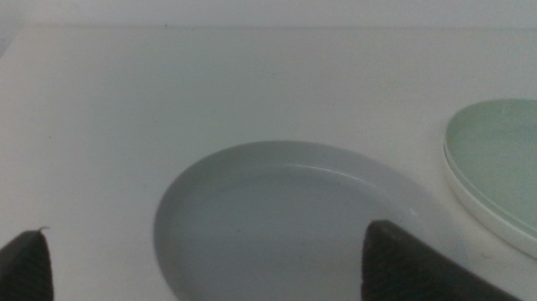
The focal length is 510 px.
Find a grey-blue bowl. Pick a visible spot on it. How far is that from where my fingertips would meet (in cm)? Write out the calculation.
Where the fingertips would meet: at (212, 257), depth ≈ 11.9 cm
Grey-blue bowl: at (292, 223), depth ≈ 33.1 cm
Forward = object depth - fingertip depth = 33.1 - 11.9 = 21.2 cm
Right of the fingertips ≈ 5.9 cm
Down from the fingertips ≈ 2.9 cm
Total distance = √(forward² + right² + down²) = √(21.2² + 5.9² + 2.9²) = 22.2 cm
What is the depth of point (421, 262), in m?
0.094
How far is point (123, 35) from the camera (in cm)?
58.5
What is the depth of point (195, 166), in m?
0.352
